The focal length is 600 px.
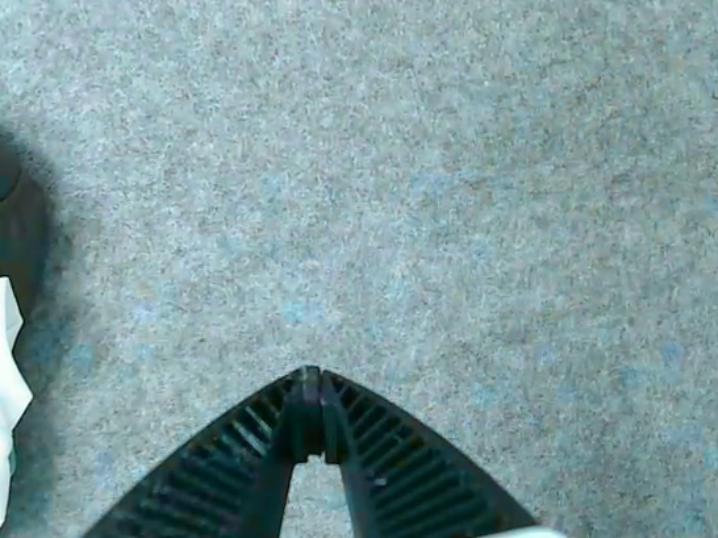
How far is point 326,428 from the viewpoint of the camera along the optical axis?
0.380 ft

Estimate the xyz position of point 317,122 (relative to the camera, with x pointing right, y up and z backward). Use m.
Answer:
(-0.020, 0.069, -0.282)

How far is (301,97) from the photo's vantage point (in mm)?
283

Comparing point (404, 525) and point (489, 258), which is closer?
point (404, 525)

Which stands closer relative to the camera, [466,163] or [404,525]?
[404,525]

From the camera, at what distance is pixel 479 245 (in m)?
0.278

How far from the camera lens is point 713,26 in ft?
0.916

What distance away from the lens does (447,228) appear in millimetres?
279

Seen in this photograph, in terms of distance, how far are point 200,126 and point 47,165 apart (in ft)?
0.248

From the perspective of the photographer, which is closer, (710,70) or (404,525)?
(404,525)

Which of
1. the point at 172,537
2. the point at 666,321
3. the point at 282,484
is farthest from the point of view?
the point at 666,321

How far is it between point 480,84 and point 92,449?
24.9cm

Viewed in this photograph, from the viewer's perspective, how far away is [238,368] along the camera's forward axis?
279 mm

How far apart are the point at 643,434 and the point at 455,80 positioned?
18.4 cm

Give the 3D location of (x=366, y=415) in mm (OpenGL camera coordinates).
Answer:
(1, -27, -111)

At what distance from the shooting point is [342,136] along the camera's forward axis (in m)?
0.282

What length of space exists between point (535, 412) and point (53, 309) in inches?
9.09

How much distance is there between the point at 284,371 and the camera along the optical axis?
27.9 centimetres

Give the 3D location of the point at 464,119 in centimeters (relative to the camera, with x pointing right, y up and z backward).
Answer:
(4.9, 7.0, -28.0)

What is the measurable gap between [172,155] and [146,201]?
25mm

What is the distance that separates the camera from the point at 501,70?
11.06 inches

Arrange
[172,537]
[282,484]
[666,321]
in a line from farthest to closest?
1. [666,321]
2. [282,484]
3. [172,537]

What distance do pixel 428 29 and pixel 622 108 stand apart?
97mm
